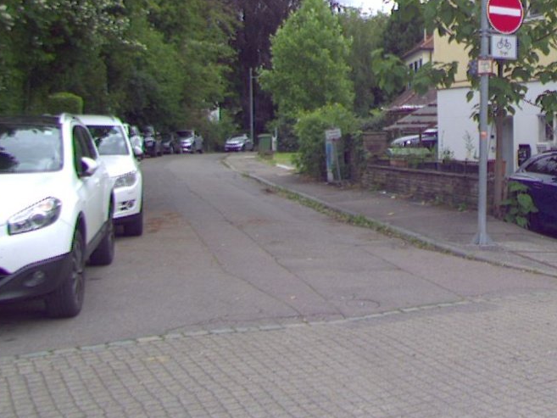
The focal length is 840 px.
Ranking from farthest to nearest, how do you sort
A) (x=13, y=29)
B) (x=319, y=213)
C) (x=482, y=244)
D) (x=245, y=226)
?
(x=319, y=213)
(x=13, y=29)
(x=245, y=226)
(x=482, y=244)

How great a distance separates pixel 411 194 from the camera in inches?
669

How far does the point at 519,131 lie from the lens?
1873 centimetres

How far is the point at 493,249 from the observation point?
10.4m

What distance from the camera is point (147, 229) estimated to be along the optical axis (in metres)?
12.7

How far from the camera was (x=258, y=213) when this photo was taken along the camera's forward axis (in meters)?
15.1

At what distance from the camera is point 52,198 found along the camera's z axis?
22.3 feet

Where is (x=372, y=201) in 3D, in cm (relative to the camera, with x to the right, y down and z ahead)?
(185, -14, 1627)

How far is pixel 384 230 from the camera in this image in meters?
12.8

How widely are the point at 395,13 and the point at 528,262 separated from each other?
19.3 ft

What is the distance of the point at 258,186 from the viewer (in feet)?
73.4

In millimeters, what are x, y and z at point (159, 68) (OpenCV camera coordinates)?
(-6166, -7248, 46077)

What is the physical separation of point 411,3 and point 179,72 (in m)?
40.9

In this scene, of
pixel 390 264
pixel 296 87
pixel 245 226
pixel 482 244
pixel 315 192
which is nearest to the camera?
pixel 390 264

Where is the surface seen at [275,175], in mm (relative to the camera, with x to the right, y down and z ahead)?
(-19, -971, 25086)

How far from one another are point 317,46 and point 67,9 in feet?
101

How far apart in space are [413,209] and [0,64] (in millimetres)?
6976

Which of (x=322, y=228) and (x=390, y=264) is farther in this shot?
(x=322, y=228)

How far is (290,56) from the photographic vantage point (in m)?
46.4

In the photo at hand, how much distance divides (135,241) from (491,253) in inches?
182

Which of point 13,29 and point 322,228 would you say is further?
point 13,29

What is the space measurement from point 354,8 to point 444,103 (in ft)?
138

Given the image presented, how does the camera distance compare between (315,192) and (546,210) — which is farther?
(315,192)
